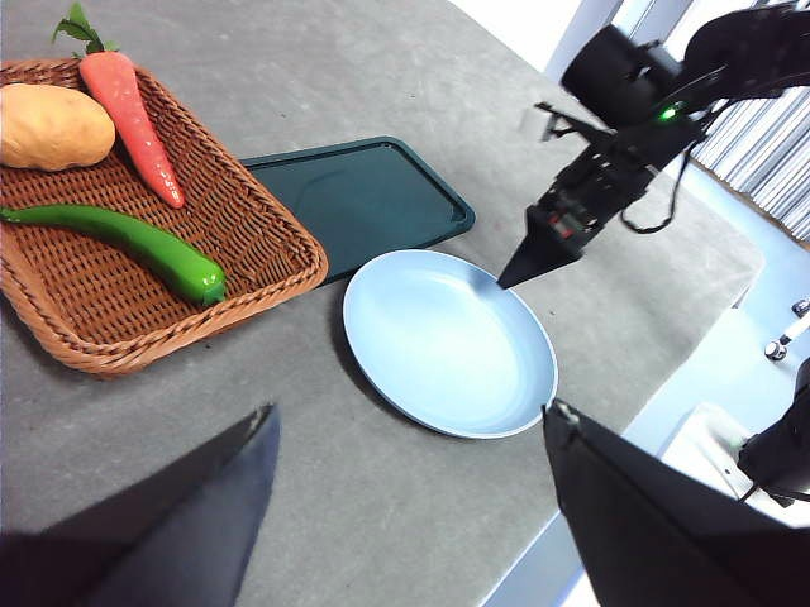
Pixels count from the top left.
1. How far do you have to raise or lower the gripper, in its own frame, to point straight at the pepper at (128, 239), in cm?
For the arm to point straight at the pepper at (128, 239), its up/down shift in the gripper's frame is 2.8 centimetres down.
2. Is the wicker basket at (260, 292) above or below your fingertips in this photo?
The wicker basket at (260, 292) appears above the fingertips in the photo.
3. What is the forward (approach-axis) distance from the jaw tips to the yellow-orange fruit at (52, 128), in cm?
32.6 centimetres more.
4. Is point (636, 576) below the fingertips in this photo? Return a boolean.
True.
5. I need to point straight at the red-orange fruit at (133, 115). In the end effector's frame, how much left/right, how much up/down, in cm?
To line the gripper up with the red-orange fruit at (133, 115) in its own frame, it should move 22.8 centimetres to the left and 5.1 centimetres up.
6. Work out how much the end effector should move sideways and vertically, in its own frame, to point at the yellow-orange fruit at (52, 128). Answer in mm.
It's 265 millimetres to the left and 45 millimetres up in the gripper's frame.
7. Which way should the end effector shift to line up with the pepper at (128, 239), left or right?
Left.
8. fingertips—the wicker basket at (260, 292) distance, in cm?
27.2 centimetres in a straight line.
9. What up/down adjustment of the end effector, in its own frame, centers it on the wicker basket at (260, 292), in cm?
For the arm to point straight at the wicker basket at (260, 292), its up/down shift in the gripper frame is 5.5 centimetres down.
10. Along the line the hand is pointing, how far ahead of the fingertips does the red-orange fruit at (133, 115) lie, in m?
Still 0.378 metres.
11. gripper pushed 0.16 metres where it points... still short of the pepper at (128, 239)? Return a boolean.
true
